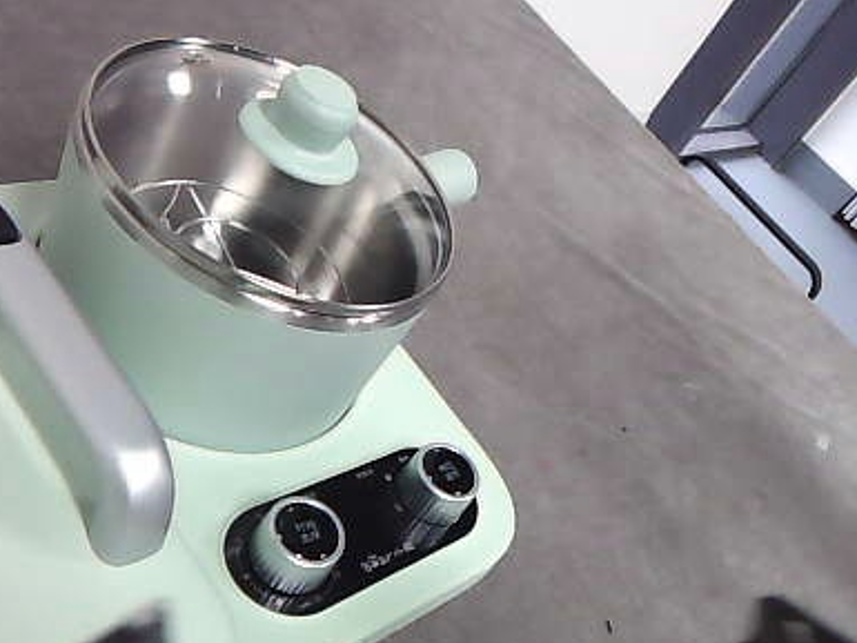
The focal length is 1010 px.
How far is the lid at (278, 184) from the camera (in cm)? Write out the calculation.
Real span ≈ 15.4 cm
Edges: (79, 115), (451, 245)
Apparent span = √((451 − 79)² + (245 − 115)²) = 394 px
Distance from the camera = focal length × real span ÷ apparent span = 1010 × 15.4 ÷ 394 = 39.5 cm
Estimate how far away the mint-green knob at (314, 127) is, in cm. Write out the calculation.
Real span ≈ 4.2 cm
Edges: (278, 91), (357, 170)
Apparent span = √((357 − 278)² + (170 − 91)²) = 112 px
Distance from the camera = focal length × real span ÷ apparent span = 1010 × 4.2 ÷ 112 = 37.9 cm
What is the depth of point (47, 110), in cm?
58.2
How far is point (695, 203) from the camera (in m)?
0.97
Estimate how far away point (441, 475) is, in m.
0.45
